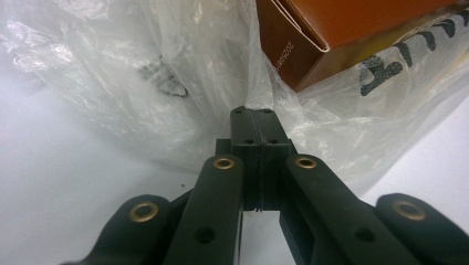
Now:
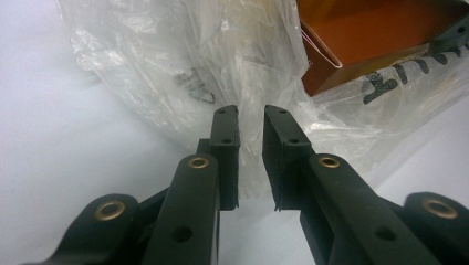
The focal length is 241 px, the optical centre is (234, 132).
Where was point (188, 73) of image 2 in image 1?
[156, 63]
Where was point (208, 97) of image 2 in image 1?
[180, 91]
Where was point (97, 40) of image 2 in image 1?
[37, 33]
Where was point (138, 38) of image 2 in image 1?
[89, 26]
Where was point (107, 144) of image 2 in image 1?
[59, 159]
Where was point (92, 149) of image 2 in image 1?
[40, 167]
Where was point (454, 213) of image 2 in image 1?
on the gripper
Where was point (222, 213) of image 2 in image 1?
hidden
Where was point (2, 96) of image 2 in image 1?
out of view
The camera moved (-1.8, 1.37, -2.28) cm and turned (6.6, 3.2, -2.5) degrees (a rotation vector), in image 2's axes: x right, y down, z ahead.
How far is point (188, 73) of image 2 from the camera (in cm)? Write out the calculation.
Same point in image 1: (156, 63)
Lens distortion: small
With the camera's turn undone = (156, 63) rotated by (-6.6, -3.2, 2.5) degrees = (146, 88)
Shift in x = 146 − 188 = -42 px
Pixels from centre = 146 − 234 = -88 px
Depth = (focal length × move right − pixels from centre × move ahead) / shift = (241 × (-1.8) − (-88) × (-2.28)) / (-42) = (-433.8 − 200.64) / (-42) = -634.44 / (-42) = 15.1 cm
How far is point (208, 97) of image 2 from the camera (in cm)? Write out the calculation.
Same point in image 1: (180, 91)
Lens distortion: small
With the camera's turn undone = (180, 91) rotated by (-6.6, -3.2, 2.5) degrees = (168, 116)
Shift in x = 168 − 208 = -40 px
Pixels from centre = 168 − 234 = -66 px
Depth = (focal length × move right − pixels from centre × move ahead) / shift = (241 × (-1.8) − (-66) × (-2.28)) / (-40) = (-433.8 − 150.48) / (-40) = -584.28 / (-40) = 14.6 cm
